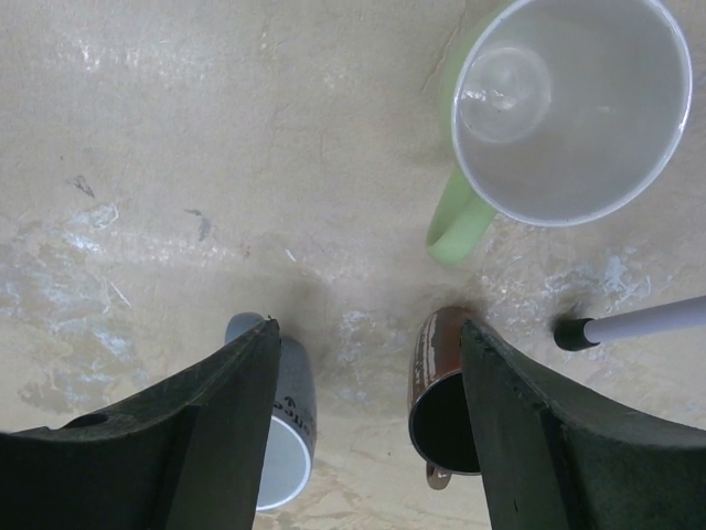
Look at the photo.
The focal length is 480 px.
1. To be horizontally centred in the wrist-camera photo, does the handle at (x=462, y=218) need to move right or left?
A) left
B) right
A
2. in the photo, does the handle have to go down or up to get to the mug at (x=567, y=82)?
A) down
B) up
B
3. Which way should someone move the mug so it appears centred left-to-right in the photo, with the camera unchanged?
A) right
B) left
B
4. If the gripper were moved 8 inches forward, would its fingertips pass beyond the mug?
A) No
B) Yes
B
